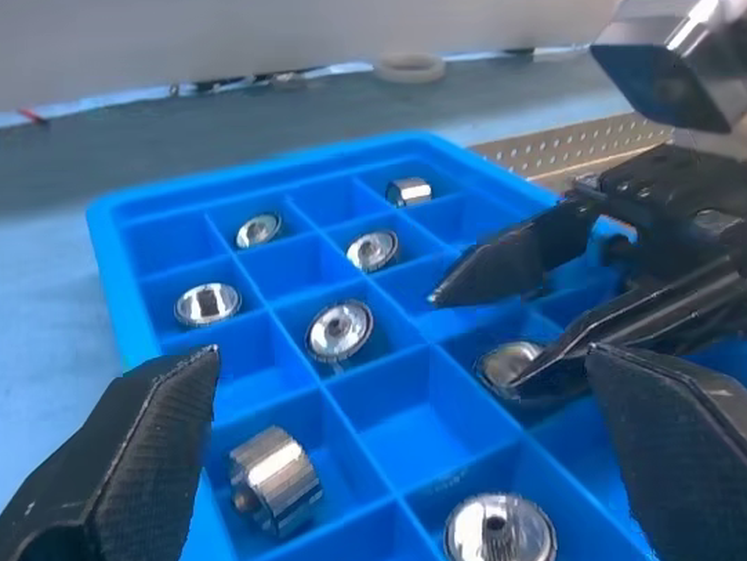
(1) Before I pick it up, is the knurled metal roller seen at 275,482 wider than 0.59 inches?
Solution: yes
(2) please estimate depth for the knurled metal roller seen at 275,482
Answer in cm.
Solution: 18.3
